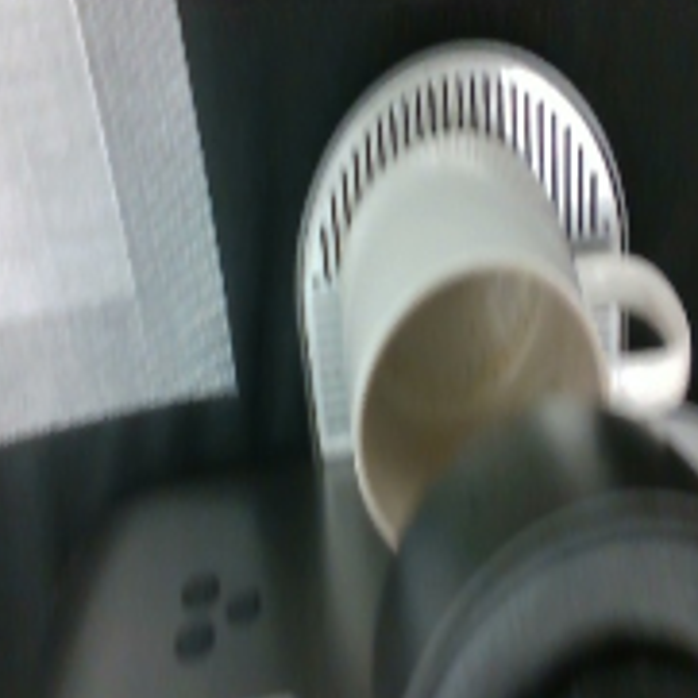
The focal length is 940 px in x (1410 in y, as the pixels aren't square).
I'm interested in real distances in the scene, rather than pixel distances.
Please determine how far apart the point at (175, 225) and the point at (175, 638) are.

Taking depth into account, the point at (175, 225) and the point at (175, 638) are 5 in apart.

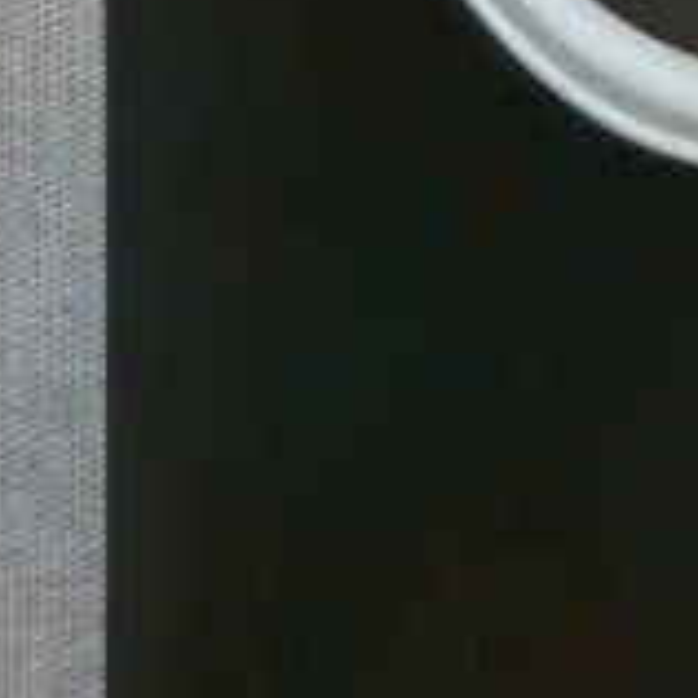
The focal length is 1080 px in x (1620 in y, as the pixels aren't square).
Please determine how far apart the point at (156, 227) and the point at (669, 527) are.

Taking depth into account, the point at (156, 227) and the point at (669, 527) are 7 in apart.

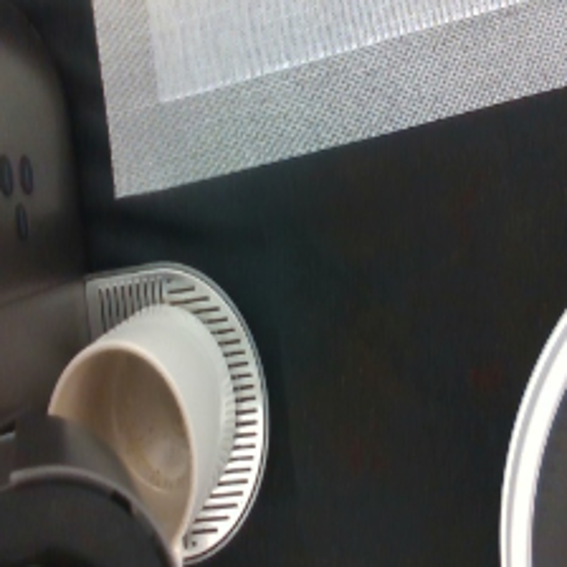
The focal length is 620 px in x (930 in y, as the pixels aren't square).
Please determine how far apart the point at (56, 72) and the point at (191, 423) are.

Taking depth into account, the point at (56, 72) and the point at (191, 423) are 9 in apart.

